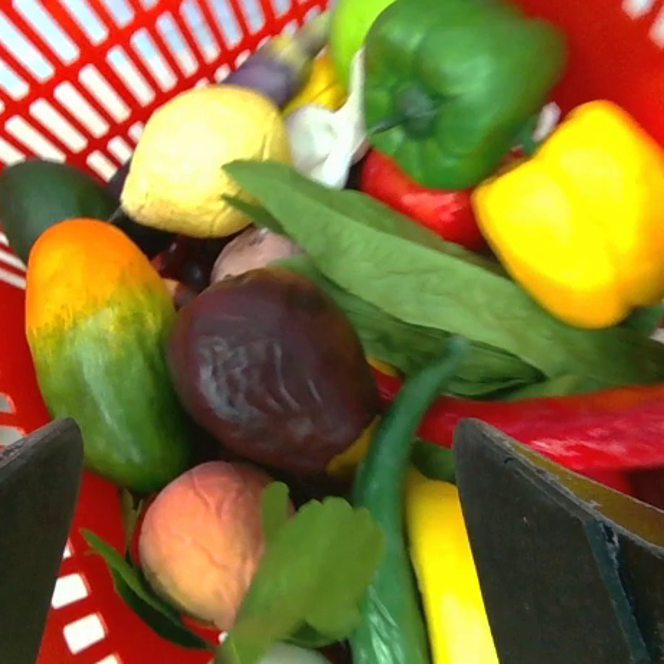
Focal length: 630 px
left or right from the jaws to the orange-green fruit near (98,303): left
the green apple offset left or right of the fingertips: 4cm right
approach-axis distance from the jaw tips to the orange-green fruit near (98,303): 9cm
the green apple forward offset from the gripper tips along the approach axis: 24cm
